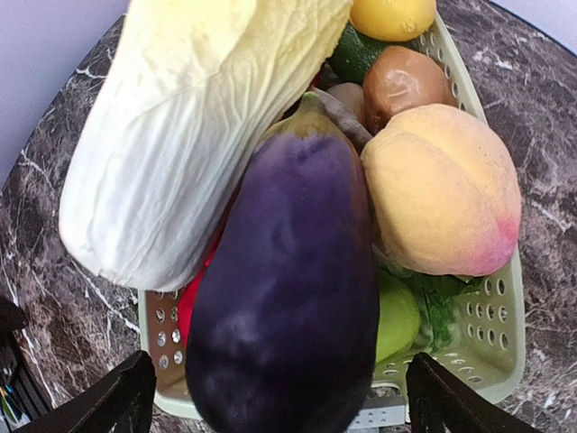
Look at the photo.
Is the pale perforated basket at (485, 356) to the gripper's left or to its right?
right
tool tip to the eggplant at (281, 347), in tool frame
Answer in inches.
0.0 inches right / 0.6 inches up / 0.0 inches back
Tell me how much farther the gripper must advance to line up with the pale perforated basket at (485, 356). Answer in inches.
roughly 1.2 inches
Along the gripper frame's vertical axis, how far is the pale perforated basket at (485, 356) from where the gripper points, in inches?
1.8 inches down
